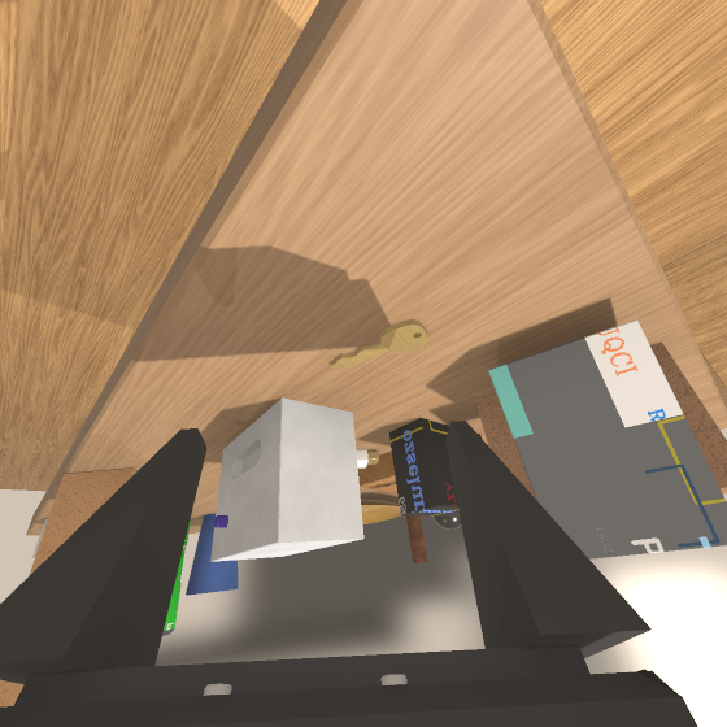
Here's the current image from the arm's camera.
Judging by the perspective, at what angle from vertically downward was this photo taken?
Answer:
59 deg
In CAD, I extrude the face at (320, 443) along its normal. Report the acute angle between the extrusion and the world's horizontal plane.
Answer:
0 deg
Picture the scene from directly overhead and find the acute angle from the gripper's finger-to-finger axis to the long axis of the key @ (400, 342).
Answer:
30 deg
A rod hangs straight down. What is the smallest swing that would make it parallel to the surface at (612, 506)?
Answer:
21 deg
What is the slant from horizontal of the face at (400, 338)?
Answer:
0 deg
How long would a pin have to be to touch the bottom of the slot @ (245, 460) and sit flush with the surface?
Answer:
7 mm
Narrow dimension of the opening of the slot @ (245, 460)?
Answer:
16 mm
